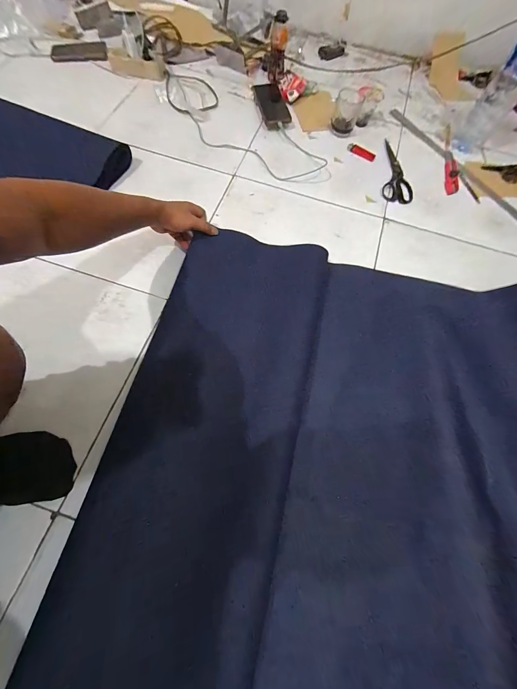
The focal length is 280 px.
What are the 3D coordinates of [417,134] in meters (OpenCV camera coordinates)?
(0.487, -0.643, 0.843)

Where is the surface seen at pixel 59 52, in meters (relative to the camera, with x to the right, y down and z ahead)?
(-0.632, -0.927, 0.872)

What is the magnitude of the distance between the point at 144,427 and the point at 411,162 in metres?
0.946

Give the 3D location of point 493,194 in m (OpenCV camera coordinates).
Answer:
(0.633, -0.404, 0.741)

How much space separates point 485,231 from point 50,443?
1023 mm

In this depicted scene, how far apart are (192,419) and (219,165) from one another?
65.7cm

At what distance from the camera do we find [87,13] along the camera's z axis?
906mm

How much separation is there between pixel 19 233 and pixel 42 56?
1.070m

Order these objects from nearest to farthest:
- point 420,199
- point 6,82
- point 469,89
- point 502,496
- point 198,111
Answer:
point 502,496
point 420,199
point 198,111
point 6,82
point 469,89

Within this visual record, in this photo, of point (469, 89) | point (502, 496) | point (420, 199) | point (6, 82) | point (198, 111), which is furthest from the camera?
point (469, 89)

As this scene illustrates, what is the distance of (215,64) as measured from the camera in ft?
2.947

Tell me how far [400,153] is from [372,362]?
2.121 feet

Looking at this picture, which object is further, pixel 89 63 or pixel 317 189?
pixel 89 63

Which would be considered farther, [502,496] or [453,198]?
[453,198]

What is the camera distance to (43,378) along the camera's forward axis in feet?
1.609

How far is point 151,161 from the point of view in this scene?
2.403 ft

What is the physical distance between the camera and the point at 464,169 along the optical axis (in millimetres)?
785

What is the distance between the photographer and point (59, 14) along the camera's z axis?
3.038 ft

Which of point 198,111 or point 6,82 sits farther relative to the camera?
point 6,82

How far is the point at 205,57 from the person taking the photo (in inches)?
35.96

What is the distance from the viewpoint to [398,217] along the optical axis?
69.4 cm

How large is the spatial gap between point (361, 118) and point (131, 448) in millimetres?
1042

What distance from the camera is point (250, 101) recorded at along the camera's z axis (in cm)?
84.1
